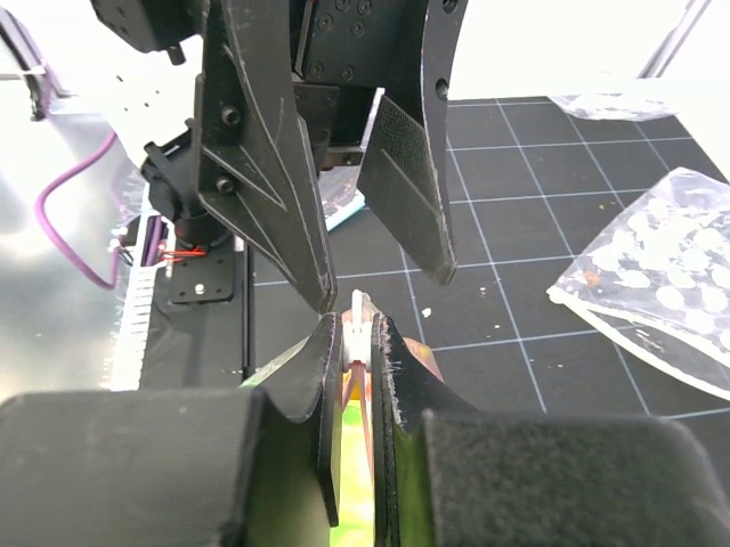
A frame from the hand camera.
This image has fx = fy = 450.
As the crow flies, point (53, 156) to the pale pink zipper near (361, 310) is 65.7cm.
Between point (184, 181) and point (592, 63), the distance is 69.5cm.
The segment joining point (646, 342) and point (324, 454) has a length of 52.8cm.
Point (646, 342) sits 49.5cm from the camera.
